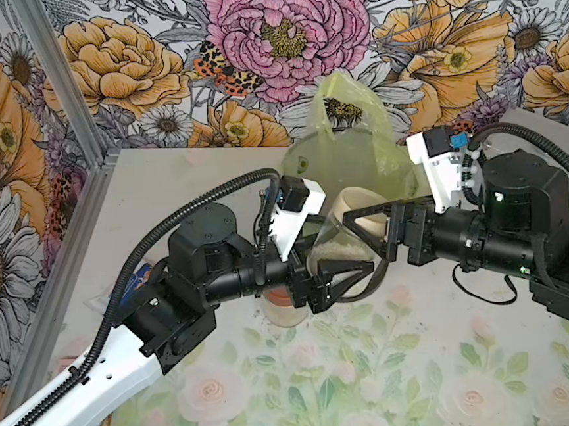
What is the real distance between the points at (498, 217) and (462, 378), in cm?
53.0
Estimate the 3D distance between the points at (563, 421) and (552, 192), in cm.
60.3
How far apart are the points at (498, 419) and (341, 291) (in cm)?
45.7
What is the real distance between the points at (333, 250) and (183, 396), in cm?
42.9
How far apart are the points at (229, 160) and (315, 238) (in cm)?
64.3
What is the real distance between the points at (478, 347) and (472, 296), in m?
0.428
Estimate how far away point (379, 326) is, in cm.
94.6
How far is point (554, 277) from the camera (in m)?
0.444
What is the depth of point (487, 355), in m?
0.908
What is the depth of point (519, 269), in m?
0.482
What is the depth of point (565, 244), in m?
0.477
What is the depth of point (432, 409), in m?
0.849
